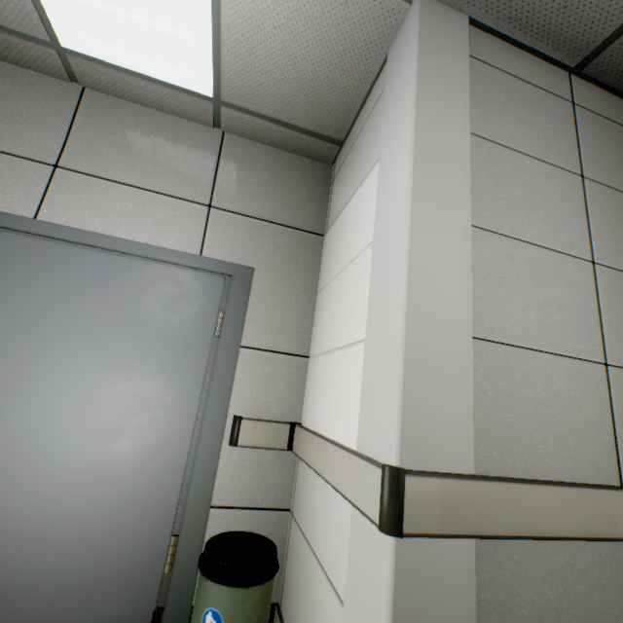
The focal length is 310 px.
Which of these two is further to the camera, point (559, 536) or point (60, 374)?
point (60, 374)

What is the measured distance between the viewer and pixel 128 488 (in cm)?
181

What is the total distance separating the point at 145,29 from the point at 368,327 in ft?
7.19

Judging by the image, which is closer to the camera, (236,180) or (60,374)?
(60,374)

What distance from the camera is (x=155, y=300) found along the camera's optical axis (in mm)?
2074

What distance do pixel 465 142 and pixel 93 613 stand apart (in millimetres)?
2991

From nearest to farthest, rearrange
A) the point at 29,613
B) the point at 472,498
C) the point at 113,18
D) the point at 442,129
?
the point at 472,498 < the point at 442,129 < the point at 29,613 < the point at 113,18

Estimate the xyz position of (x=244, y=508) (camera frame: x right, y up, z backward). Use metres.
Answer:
(-0.42, -1.24, -1.97)

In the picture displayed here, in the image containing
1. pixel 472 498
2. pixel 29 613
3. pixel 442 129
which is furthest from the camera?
pixel 29 613

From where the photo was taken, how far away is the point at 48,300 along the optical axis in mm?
1905

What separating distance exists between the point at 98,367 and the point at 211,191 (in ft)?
4.75

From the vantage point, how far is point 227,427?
2041 mm

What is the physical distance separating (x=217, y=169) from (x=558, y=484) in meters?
2.70

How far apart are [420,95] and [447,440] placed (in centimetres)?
142

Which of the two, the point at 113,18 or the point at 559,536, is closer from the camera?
the point at 559,536

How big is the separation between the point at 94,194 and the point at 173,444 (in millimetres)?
1757

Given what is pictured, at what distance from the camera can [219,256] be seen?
2281 mm

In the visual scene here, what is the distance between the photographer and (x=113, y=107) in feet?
7.57

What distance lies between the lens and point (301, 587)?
159 cm

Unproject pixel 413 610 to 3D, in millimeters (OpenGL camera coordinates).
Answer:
(290, -853, -888)

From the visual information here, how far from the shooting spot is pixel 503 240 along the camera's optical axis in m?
1.36

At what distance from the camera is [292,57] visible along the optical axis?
6.23ft

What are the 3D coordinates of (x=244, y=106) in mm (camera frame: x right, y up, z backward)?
(-486, 1493, -2270)
